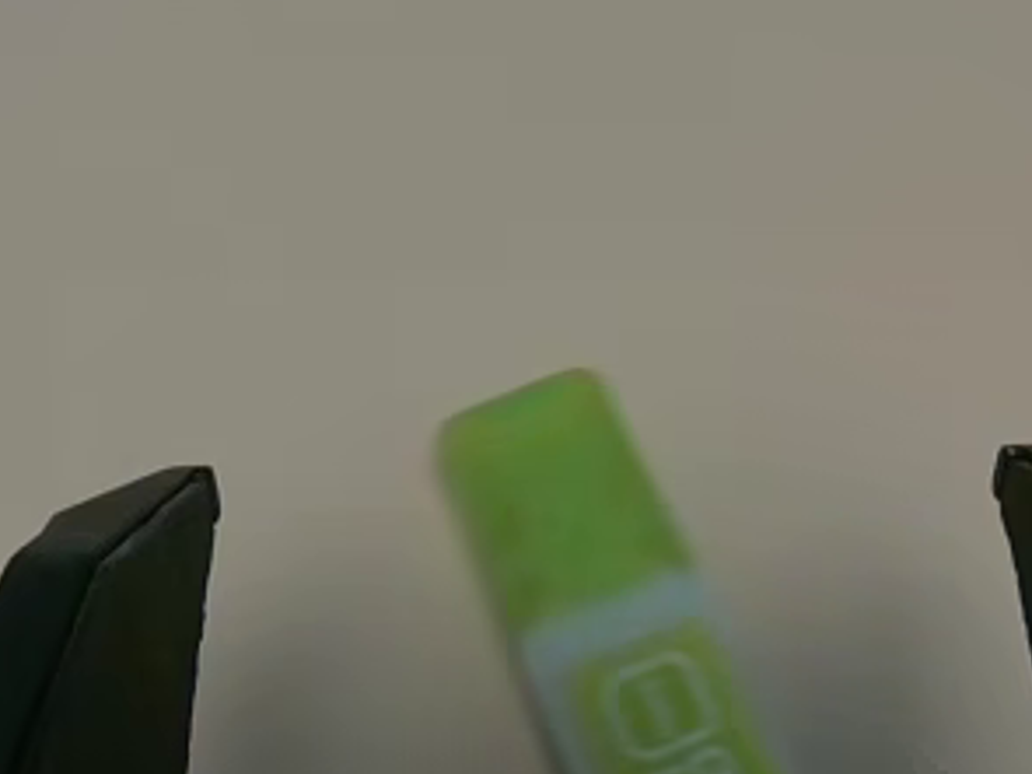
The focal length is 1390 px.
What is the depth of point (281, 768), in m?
0.171
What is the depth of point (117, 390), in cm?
20.2
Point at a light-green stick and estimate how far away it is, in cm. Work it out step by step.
Position in the image: (669, 730)
Edge pixels: (553, 769), (737, 683)
Span in the image = √((737 − 553)² + (769 − 683)²) = 203 px
Physical span ≈ 2.4 cm
Distance from the camera = focal length × physical span ÷ span in the image = 1390 × 2.4 ÷ 203 = 16.4 cm
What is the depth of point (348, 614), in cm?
18.0
